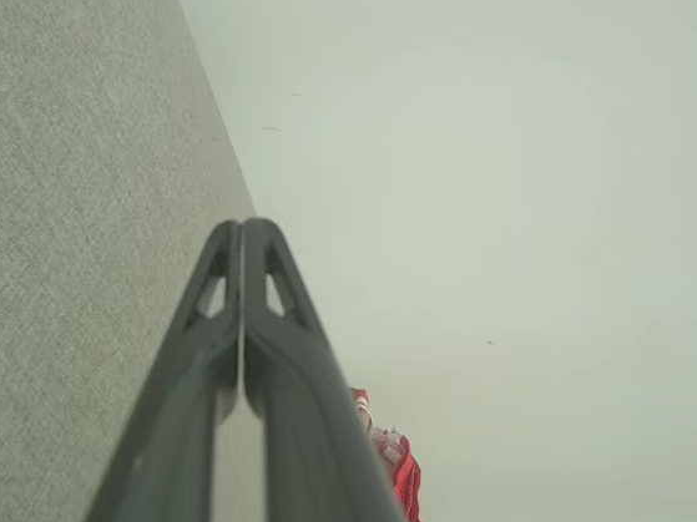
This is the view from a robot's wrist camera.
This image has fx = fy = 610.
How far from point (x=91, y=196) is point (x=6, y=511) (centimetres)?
12.4 cm.
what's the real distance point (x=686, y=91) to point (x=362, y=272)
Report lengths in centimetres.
40.1 cm.
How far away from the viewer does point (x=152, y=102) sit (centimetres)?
33.2 cm.
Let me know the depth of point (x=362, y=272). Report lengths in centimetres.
79.7 cm.
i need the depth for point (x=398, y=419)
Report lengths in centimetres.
98.4 cm.
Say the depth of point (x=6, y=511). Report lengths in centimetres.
17.1 cm.
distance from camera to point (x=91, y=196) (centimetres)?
23.7 cm.
